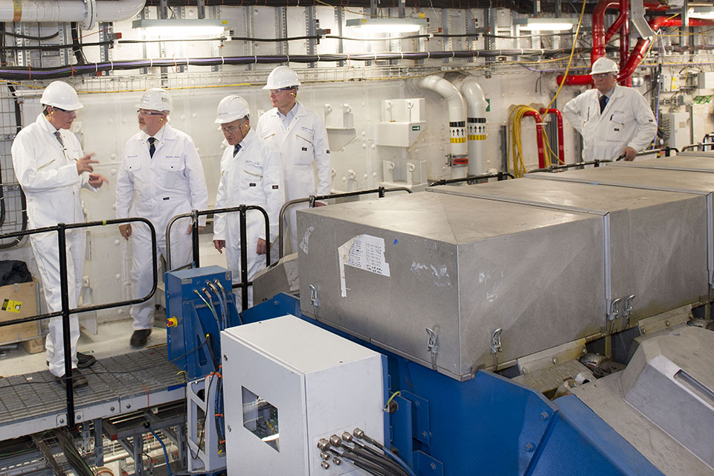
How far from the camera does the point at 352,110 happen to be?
301 inches

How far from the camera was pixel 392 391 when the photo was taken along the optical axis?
2.84 m

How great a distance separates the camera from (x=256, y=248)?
5.24 metres

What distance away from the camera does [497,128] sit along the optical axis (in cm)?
914

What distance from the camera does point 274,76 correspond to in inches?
226

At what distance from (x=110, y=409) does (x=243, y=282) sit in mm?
1058

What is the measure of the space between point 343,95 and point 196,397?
440 cm

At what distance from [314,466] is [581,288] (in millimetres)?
1107

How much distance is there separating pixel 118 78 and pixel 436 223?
4.35 m

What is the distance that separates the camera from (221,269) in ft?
13.2

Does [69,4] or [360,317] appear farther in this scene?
[69,4]

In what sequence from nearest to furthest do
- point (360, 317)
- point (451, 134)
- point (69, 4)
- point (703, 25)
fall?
1. point (360, 317)
2. point (69, 4)
3. point (451, 134)
4. point (703, 25)

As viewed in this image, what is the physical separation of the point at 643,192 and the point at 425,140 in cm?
528

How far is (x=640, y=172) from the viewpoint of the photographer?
12.9 ft

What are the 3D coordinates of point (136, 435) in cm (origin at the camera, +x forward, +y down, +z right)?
(446, 117, -131)

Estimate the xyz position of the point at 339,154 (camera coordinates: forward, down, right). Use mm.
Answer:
(7637, -851, -178)

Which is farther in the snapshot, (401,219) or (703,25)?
(703,25)

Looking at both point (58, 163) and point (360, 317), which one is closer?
point (360, 317)

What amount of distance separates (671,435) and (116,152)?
5182 millimetres

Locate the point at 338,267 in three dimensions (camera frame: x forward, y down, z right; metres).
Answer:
(2.91, 0.11, -0.07)

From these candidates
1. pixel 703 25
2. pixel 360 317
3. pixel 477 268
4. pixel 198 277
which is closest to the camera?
pixel 477 268

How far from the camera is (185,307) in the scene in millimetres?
3910

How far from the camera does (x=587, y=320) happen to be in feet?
8.89
